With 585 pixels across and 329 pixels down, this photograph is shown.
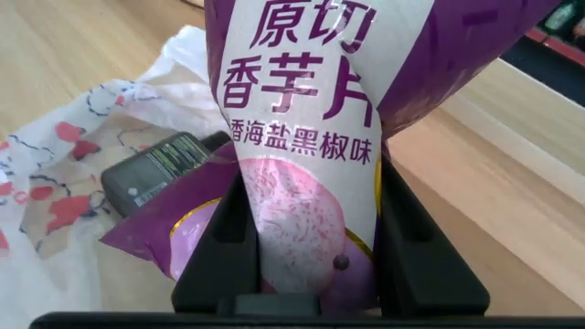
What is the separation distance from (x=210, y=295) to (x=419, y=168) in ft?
1.306

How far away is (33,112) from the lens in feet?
1.123

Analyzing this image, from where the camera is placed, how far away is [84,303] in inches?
9.35

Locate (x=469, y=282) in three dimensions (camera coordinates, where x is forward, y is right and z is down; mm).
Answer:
(67, 40, 27)

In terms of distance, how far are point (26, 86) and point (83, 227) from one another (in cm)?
22.3

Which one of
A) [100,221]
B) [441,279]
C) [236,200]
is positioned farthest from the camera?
[100,221]

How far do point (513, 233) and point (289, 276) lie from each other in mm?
408

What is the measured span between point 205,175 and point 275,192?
5.9cm

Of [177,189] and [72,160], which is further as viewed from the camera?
[72,160]

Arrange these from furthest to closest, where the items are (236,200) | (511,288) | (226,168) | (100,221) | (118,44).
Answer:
(118,44), (511,288), (100,221), (226,168), (236,200)

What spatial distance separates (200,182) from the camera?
125 mm

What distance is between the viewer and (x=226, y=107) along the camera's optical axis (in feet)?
0.285

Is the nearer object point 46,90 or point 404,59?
point 404,59

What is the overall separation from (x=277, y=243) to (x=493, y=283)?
408 mm

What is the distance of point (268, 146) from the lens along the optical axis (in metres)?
0.078

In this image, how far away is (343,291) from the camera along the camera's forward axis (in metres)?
0.079

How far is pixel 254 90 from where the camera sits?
82mm

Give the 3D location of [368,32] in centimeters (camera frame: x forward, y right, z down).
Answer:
(7.8, 2.1, -3.5)

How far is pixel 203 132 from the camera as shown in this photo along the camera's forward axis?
0.362m

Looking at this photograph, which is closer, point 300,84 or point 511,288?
point 300,84

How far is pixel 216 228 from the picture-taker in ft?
0.266

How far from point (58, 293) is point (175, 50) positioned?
24.1 centimetres

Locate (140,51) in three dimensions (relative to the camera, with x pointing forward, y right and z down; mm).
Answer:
(468, -239, -177)
